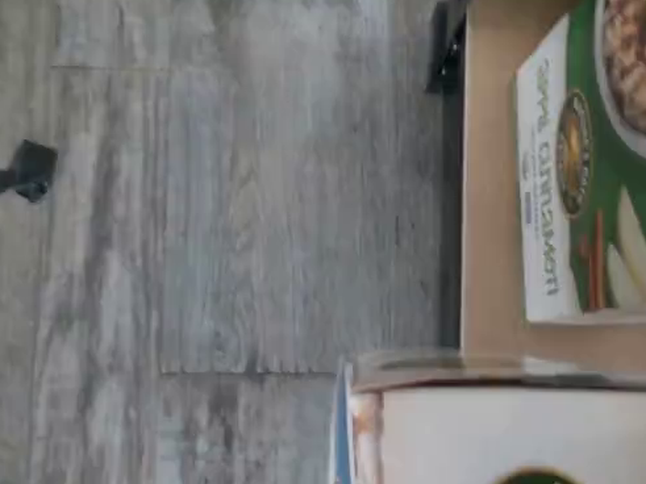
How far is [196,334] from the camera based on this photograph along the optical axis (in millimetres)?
460

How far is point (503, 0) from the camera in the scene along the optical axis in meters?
0.410

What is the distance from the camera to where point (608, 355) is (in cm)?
38.4

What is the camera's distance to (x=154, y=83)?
48.5 centimetres

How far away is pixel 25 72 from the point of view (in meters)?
0.486

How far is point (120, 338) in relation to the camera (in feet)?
1.508

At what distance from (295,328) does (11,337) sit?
6.30 inches

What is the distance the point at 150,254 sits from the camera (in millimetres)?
468

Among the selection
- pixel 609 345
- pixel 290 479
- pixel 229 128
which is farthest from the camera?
pixel 229 128

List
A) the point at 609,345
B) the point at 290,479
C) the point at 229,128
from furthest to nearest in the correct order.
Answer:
the point at 229,128
the point at 290,479
the point at 609,345

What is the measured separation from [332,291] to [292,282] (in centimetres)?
2.4

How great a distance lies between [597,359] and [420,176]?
15.6cm

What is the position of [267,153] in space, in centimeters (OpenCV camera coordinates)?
(-3.3, -5.3, 47.9)

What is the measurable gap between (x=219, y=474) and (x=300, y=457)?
0.047m

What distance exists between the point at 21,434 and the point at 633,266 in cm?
34.6

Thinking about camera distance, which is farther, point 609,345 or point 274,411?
point 274,411

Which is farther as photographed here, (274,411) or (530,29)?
(274,411)

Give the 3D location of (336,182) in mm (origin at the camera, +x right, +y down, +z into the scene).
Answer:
(8, -36, 477)

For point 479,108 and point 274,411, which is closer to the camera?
point 479,108

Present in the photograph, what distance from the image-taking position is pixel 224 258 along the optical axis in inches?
18.43

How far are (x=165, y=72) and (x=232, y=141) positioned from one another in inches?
2.25

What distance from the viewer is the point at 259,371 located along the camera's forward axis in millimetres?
458

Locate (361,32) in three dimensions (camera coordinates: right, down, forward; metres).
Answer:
(0.024, -0.128, 0.492)
